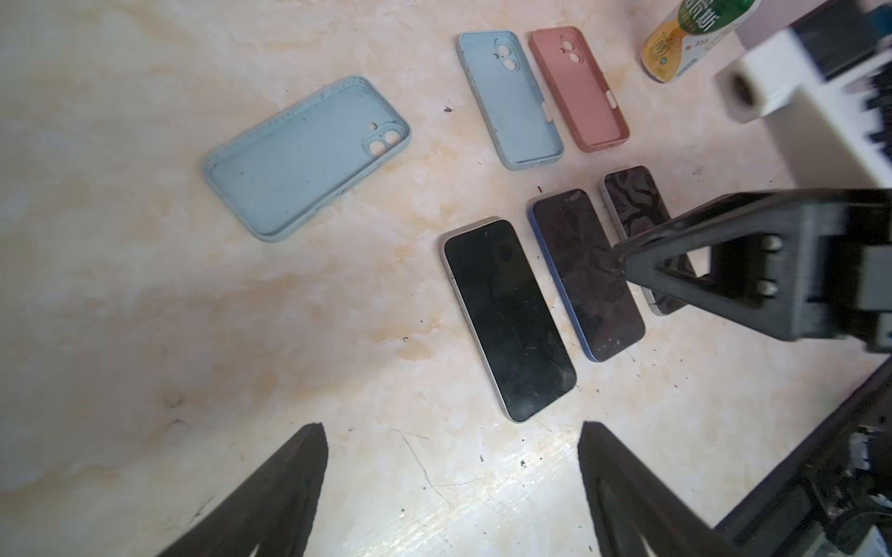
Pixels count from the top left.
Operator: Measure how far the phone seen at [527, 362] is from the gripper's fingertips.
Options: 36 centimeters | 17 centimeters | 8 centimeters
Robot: 17 centimeters
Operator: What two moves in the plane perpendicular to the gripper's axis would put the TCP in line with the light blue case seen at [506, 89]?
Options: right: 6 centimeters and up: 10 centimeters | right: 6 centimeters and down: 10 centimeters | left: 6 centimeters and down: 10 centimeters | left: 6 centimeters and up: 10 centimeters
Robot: right: 6 centimeters and up: 10 centimeters
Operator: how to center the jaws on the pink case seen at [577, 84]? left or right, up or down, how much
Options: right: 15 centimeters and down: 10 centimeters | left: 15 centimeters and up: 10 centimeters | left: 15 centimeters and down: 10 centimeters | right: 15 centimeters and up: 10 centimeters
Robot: right: 15 centimeters and up: 10 centimeters
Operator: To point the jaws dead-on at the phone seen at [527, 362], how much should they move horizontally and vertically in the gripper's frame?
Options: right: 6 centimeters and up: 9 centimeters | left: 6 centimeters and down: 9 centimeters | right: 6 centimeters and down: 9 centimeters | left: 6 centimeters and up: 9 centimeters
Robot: right: 6 centimeters and down: 9 centimeters
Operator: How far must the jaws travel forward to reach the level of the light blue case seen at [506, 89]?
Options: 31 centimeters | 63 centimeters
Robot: 31 centimeters
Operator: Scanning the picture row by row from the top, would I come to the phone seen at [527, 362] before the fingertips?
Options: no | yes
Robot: yes
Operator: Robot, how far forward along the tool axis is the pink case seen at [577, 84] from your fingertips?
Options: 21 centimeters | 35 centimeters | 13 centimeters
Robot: 35 centimeters
